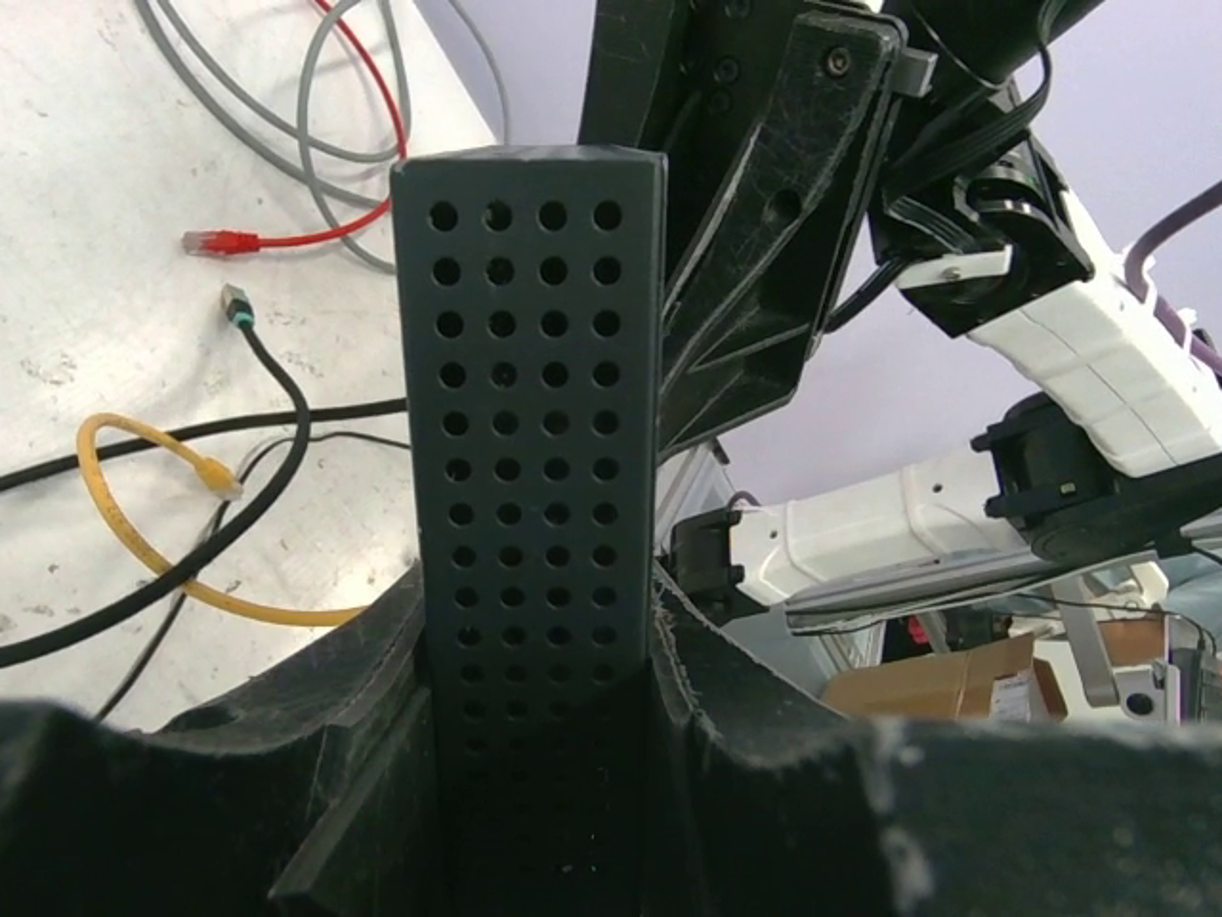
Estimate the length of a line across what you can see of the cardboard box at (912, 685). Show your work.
Real span ≈ 24.9 cm
Endpoints: (823, 691), (1052, 676)
Span in the image = √((1052 − 823)² + (691 − 676)²) = 229 px
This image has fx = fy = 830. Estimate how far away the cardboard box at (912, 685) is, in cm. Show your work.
Depth = focal length × real span / span in the image = 830 × 24.9 / 229 = 90.2 cm
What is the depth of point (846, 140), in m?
0.19
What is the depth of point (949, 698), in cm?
86.1
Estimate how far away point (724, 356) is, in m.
0.22
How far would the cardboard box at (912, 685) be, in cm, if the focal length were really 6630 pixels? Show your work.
Depth = focal length × real span / span in the image = 6630 × 24.9 / 229 = 720.9 cm
